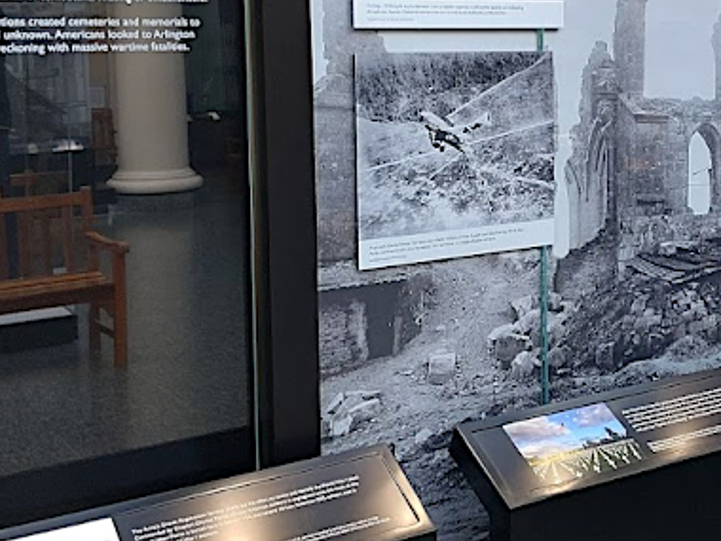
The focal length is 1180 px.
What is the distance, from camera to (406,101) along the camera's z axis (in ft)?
9.33

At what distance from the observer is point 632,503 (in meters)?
2.76

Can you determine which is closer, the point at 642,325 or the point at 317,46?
the point at 317,46

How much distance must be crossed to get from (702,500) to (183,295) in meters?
1.32

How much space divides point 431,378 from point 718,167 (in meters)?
1.07

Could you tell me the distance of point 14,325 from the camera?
2496 mm

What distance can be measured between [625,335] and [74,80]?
5.44 feet

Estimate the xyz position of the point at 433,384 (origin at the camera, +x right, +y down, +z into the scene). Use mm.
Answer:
(186, 281, 3013)

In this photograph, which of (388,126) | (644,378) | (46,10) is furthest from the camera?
(644,378)

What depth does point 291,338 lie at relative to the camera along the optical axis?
271 centimetres

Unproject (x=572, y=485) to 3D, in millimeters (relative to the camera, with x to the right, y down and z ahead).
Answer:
(478, 479, 2698)

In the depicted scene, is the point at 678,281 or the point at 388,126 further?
the point at 678,281

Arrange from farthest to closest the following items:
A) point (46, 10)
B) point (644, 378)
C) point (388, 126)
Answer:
1. point (644, 378)
2. point (388, 126)
3. point (46, 10)

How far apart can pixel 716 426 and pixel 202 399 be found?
126cm

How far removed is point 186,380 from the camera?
2692 millimetres

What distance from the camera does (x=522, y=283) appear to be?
122 inches

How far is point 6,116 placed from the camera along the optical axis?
7.83 ft

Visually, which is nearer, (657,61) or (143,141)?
(143,141)

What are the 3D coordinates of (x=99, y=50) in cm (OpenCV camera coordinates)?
(-52, -45, 244)

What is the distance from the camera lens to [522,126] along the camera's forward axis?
301cm

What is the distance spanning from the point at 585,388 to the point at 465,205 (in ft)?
2.16

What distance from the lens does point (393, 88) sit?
282cm

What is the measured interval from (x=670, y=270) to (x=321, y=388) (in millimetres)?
1100
